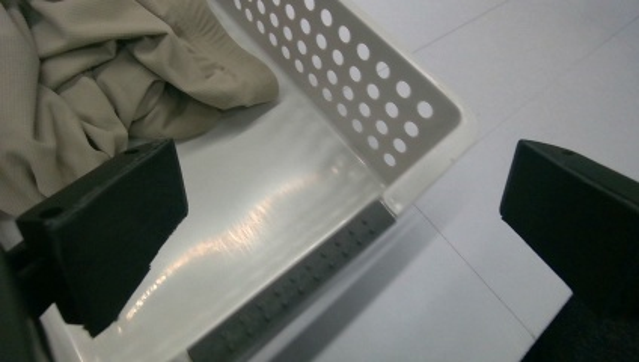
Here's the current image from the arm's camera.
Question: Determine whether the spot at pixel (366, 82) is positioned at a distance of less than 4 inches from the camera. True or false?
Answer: False

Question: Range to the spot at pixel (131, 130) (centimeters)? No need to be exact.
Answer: It's 20 centimeters away.

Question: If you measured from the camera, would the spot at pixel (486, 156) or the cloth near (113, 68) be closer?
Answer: Should be the cloth near (113, 68).

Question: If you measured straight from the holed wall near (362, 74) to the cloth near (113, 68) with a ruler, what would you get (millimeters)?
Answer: I get 137 millimeters.

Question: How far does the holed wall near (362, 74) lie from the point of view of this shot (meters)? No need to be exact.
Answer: 0.18 meters, roughly.

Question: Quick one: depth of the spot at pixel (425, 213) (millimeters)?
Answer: I'd say 213 millimeters.

